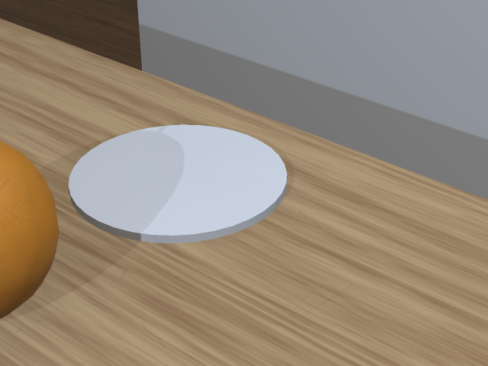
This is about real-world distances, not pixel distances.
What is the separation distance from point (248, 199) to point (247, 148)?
1.87 inches

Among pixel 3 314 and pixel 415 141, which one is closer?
pixel 3 314

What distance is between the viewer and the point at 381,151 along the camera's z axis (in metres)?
0.894

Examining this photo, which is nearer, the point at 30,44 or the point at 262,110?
the point at 30,44

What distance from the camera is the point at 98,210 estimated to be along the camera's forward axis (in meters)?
0.414

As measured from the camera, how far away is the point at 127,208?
16.33 inches

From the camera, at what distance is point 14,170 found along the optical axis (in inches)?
13.03

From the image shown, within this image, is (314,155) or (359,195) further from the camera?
(314,155)

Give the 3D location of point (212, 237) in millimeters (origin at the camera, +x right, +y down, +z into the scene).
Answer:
(-13, 23, 400)

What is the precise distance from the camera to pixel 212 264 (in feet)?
1.264

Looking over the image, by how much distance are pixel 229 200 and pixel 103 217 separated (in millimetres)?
57

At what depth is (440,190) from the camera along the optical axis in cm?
43.4

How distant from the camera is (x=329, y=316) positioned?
35.6 cm

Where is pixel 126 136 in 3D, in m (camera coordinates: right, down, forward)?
(-0.059, -0.024, 0.473)

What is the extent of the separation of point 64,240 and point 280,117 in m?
0.583

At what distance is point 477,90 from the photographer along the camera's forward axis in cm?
79.8

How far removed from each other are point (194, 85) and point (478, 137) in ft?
1.124
